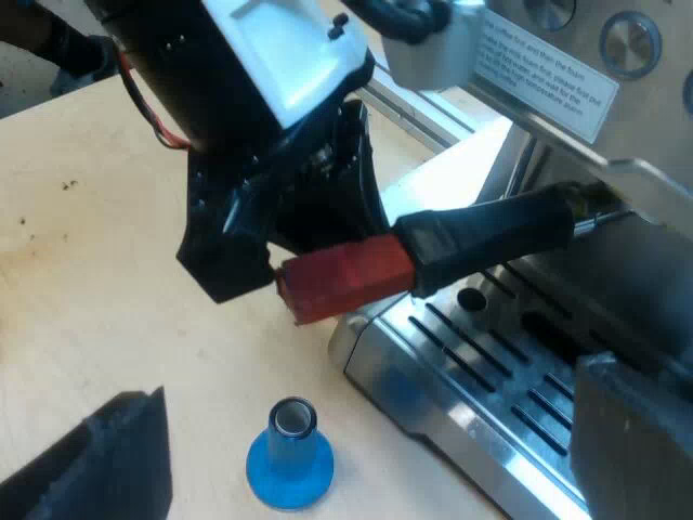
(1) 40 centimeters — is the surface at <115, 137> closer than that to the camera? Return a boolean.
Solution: False
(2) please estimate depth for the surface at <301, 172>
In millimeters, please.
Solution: ~226 millimeters.
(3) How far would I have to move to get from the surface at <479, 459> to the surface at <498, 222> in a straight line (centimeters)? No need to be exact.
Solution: ~15 centimeters.
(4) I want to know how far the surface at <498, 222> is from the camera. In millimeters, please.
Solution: ~278 millimeters.
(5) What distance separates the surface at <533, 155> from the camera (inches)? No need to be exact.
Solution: ~15 inches.
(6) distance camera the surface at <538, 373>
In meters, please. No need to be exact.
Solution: ~0.38 meters.
